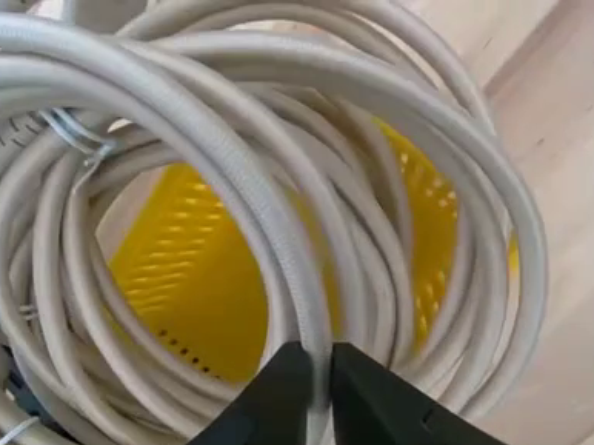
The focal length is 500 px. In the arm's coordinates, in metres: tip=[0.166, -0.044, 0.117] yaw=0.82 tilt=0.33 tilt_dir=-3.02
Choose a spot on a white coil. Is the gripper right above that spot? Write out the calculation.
White coil: at (300, 333)
Spot straight below the gripper: (370, 282)
Offset right in the picture ≈ -0.004 m
Offset up in the picture ≈ 0.009 m (measured parallel to the ground, though from here the point appears below the landing spot)
Picture right, in the arm's axes = (cos(yaw), sin(yaw)) = (cos(0.82), sin(0.82)) = (0.682, 0.731)
Picture up, in the arm's axes = (-sin(yaw), cos(yaw)) = (-0.731, 0.682)
Move = offset right × picture right + offset up × picture up = -0.004 × (0.682, 0.731) + 0.009 × (-0.731, 0.682) = (-0.009, 0.003) m
Goal = tip + move = (0.166, -0.044) + (-0.009, 0.003) = (0.157, -0.041) m
Distance to move = √((-0.009)² + 0.003²) = 0.009 m
Lined up (within 0.02 m)? 0.009 < 0.02, so yes
